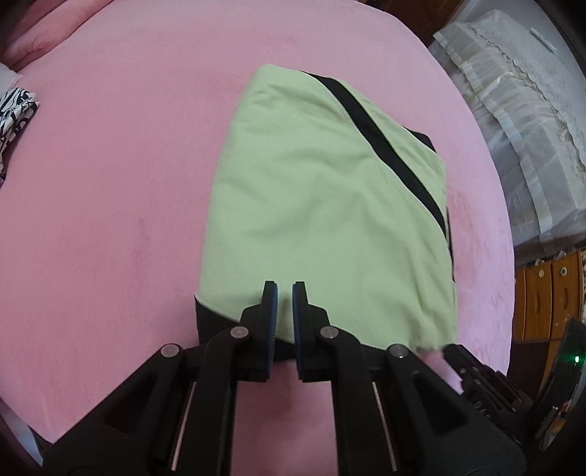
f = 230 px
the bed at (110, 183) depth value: 19.0 cm
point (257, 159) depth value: 19.4 cm
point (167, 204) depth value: 19.9 cm
